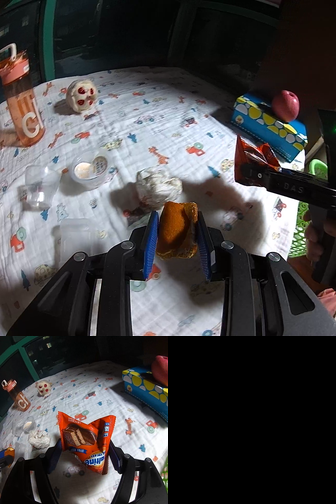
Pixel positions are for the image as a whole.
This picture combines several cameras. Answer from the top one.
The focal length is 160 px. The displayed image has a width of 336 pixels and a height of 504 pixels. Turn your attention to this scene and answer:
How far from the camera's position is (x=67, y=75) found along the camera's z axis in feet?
1.380

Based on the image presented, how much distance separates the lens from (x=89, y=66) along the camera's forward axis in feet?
1.527

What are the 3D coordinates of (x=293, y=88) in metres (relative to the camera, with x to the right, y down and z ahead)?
(0.397, -0.265, 0.344)

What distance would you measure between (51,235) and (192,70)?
2.854 feet

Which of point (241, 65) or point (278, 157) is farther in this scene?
point (241, 65)

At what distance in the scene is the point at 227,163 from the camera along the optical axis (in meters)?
0.309

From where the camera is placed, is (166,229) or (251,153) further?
(251,153)

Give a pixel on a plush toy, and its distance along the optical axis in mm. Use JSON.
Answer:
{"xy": [83, 95], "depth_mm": 316}

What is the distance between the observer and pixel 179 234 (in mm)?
104

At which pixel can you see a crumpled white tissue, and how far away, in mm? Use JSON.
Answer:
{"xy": [159, 186], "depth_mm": 187}

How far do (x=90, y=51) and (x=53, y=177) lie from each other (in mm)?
506

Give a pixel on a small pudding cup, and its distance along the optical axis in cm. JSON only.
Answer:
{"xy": [89, 169], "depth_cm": 22.9}

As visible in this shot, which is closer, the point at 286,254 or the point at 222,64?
the point at 286,254

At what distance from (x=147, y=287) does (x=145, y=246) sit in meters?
0.128

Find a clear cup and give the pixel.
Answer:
[39,186]

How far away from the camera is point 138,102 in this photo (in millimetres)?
420

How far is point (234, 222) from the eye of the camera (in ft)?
0.735

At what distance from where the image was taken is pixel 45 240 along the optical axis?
15.7 cm

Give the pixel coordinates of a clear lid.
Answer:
(73,238)

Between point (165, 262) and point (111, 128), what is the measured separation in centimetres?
28.0

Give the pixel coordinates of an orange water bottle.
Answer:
(20, 98)

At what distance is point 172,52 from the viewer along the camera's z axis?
672 millimetres

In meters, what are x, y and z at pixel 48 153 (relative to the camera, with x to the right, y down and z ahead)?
(-0.244, -0.032, 0.256)
